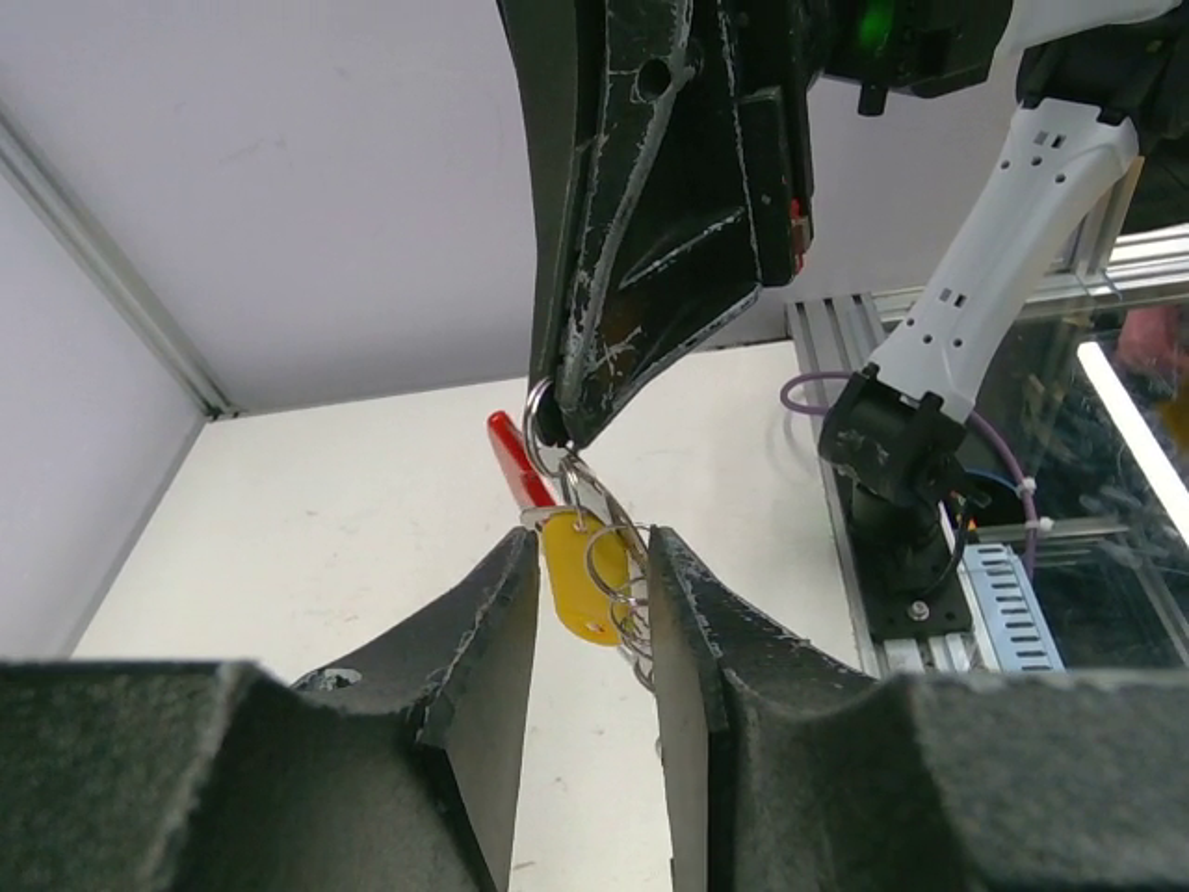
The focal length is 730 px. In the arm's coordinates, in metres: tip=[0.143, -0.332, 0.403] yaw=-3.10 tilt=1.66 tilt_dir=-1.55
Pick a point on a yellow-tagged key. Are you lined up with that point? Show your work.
Yellow-tagged key: at (580, 603)
Spot straight below the gripper: below the image
Error right in the image ≈ -0.013 m
Error up in the image ≈ 0.011 m
Image right, in the arm's axes = (cos(yaw), sin(yaw)) = (cos(-3.10), sin(-3.10)) = (-0.999, -0.042)
Image up, in the arm's axes = (-sin(yaw), cos(yaw)) = (0.042, -0.999)
Move = error right · image right + error up · image up = -0.013 · (-0.999, -0.042) + 0.011 · (0.042, -0.999) = (0.013, -0.010) m
New position = tip + move = (0.143, -0.332) + (0.013, -0.010) = (0.156, -0.342) m
Distance to move = √(0.013² + (-0.010)²) = 0.016 m
Lined up (within 0.02 m)? 0.016 < 0.02, so yes
